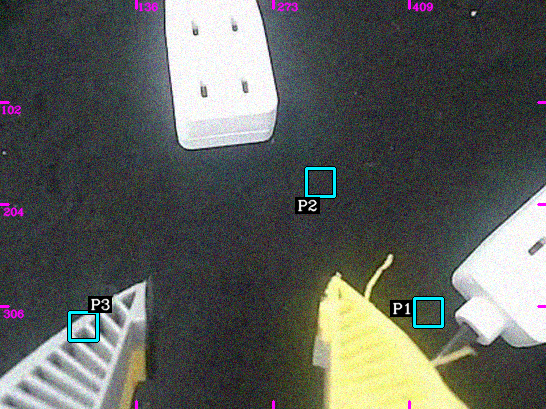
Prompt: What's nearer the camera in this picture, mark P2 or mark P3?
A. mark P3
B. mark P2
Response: A.

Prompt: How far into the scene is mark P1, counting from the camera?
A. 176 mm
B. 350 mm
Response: A.

